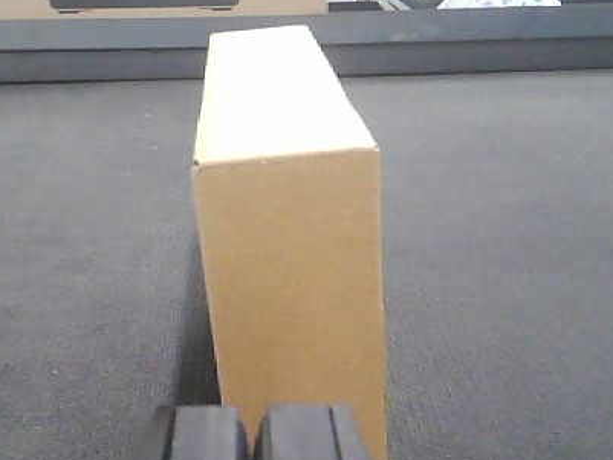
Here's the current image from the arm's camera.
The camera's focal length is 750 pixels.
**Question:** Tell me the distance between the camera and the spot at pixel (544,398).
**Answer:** About 14.0 inches

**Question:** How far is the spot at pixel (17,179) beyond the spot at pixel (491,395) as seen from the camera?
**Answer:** About 10.8 inches

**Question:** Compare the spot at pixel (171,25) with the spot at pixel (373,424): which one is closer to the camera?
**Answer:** The spot at pixel (373,424)

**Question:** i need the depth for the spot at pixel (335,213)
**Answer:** About 8.5 inches

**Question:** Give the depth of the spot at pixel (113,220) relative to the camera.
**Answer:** About 21.5 inches

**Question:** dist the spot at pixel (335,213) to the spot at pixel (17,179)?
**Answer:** About 19.2 inches

